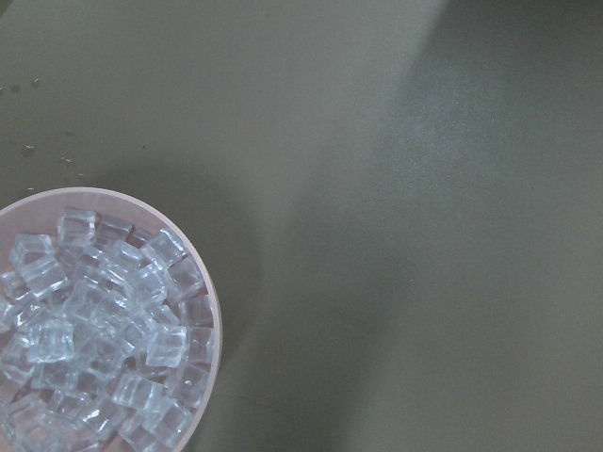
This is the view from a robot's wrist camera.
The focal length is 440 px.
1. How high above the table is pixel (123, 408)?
5.3cm
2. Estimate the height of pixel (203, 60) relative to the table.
0.0cm
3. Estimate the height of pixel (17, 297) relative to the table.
5.9cm
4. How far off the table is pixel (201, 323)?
5.2cm
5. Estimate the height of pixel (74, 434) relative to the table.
5.1cm
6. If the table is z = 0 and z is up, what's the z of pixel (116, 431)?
4.9cm
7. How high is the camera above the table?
36.3cm
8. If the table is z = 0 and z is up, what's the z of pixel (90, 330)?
5.8cm
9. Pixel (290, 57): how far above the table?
0.0cm
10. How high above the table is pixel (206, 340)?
5.3cm
